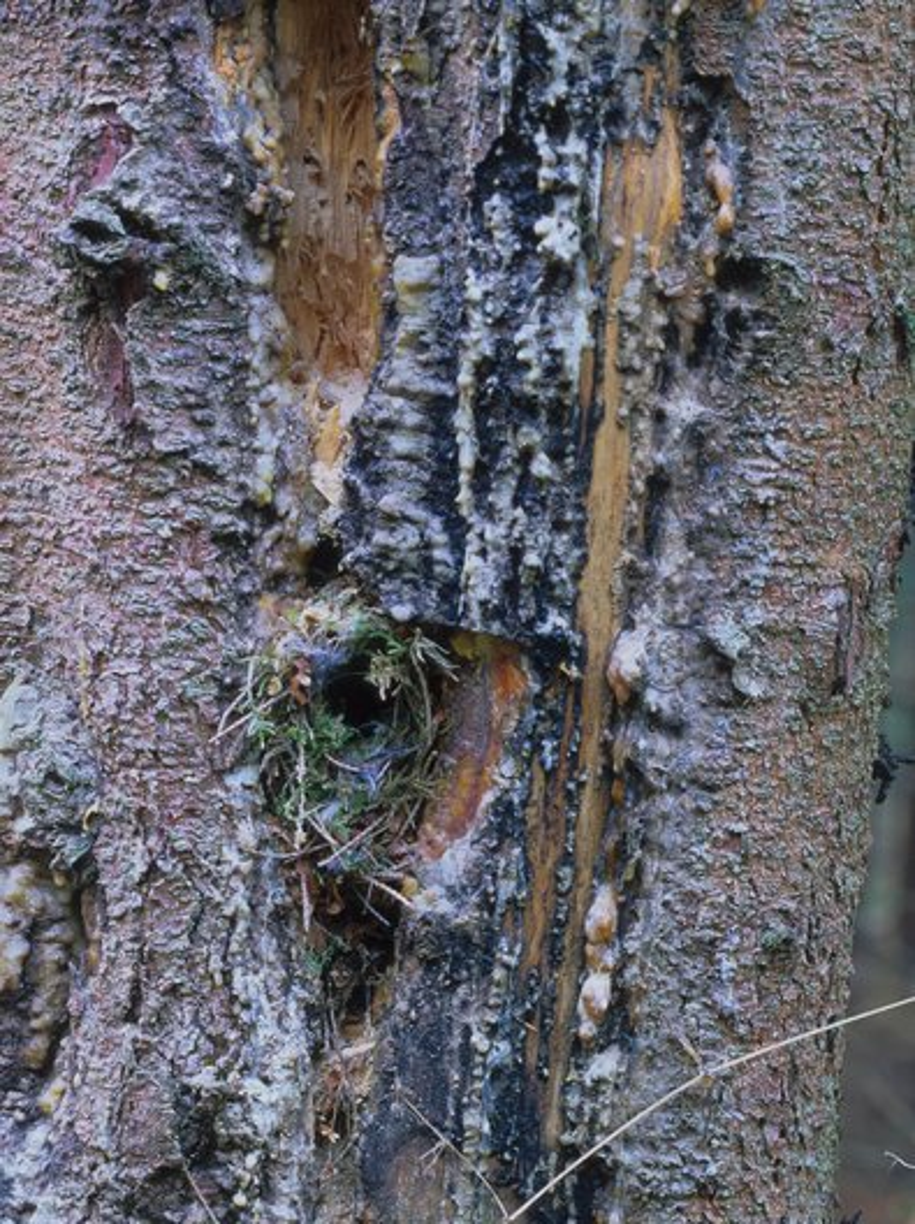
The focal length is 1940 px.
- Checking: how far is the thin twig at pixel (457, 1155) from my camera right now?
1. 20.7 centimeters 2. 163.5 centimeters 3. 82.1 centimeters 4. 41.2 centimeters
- 3. 82.1 centimeters
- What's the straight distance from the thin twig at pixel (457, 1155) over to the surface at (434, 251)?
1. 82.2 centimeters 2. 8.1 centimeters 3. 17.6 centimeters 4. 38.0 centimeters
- 4. 38.0 centimeters
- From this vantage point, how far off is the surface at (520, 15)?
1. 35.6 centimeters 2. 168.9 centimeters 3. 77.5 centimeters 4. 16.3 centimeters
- 3. 77.5 centimeters
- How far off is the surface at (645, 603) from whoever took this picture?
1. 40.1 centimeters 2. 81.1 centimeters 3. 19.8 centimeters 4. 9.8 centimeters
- 2. 81.1 centimeters
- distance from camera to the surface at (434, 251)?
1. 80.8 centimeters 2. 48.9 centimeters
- 1. 80.8 centimeters
